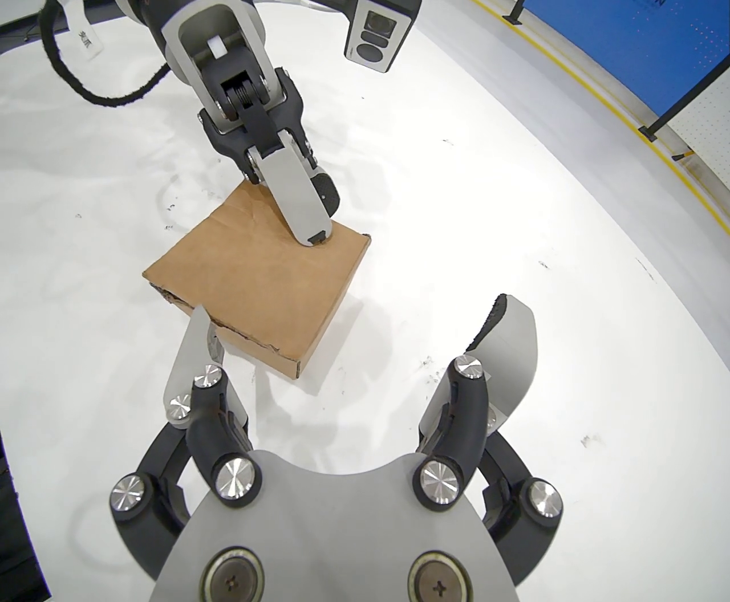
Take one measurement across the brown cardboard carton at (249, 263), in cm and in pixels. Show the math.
Physical size ~ 8.6 cm
Opposite edges: (191, 231), (336, 310)
Size in the image = sqrt((336 - 191)**2 + (310 - 231)**2) = 165 px
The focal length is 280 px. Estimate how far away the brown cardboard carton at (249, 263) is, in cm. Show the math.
Depth = focal length * physical size / size in the image = 280 * 8.6 / 165 = 14.6 cm
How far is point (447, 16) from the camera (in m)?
1.82
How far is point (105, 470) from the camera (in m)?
0.16
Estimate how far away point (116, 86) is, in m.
0.29
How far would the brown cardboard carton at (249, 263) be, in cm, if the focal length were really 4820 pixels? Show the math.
Depth = focal length * physical size / size in the image = 4820 * 8.6 / 165 = 251.2 cm
